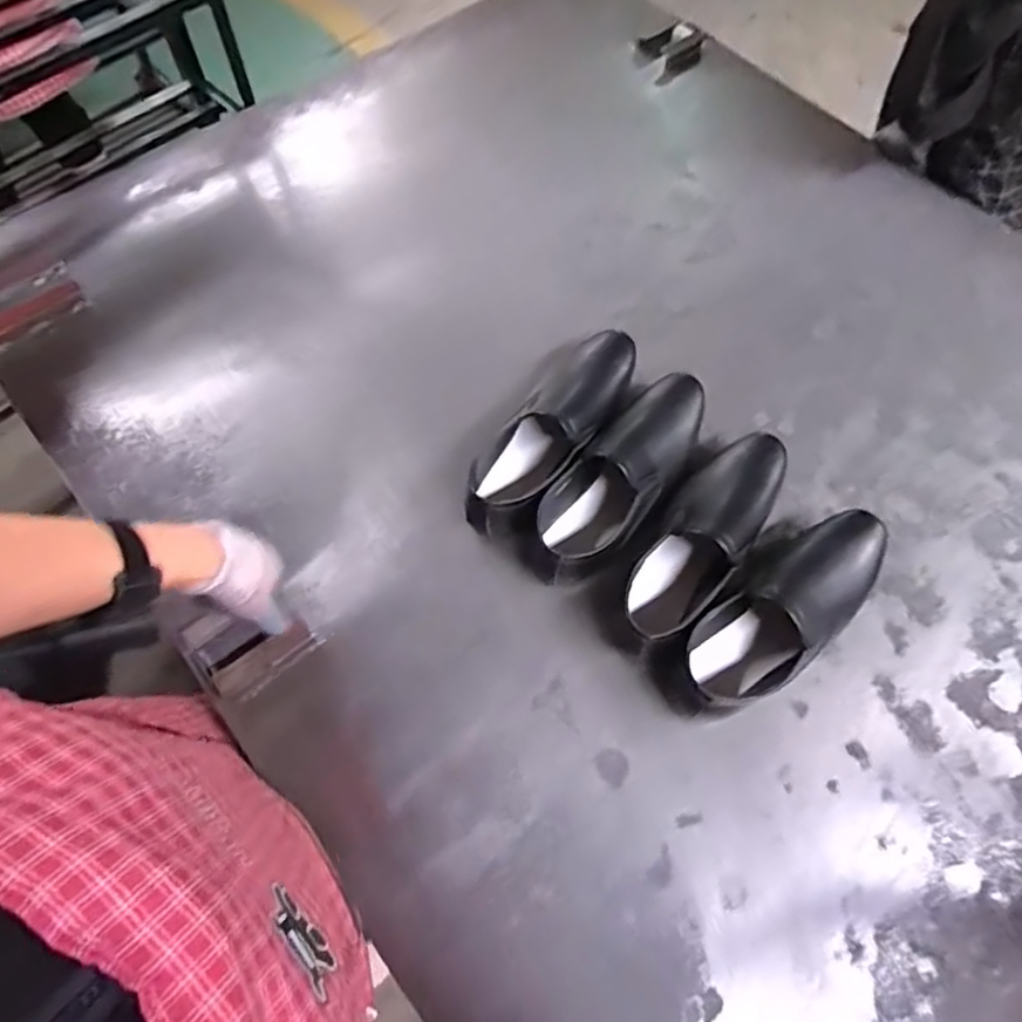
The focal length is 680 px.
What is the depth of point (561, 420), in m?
0.734
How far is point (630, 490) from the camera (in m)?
0.720
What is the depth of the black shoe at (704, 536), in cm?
72.8
